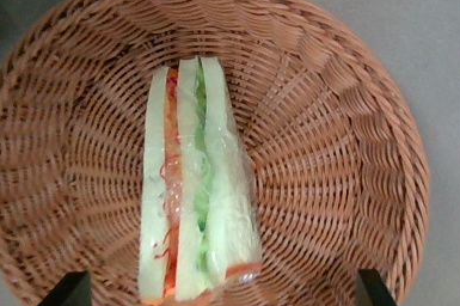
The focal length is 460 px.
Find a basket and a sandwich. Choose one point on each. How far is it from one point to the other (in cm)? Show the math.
Basket: at (345, 110), depth ≈ 31.4 cm
Sandwich: at (192, 183), depth ≈ 24.8 cm
Difference across the image ≈ 9.7 cm
Depth difference = 31.4 - 24.8 = 6.6 cm
Distance = sqrt(difference across the image^2 + depth difference^2) = sqrt(9.7^2 + 6.6^2) = 11.7 cm
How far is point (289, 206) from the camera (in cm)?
32.7
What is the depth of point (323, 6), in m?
0.315
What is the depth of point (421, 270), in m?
0.350
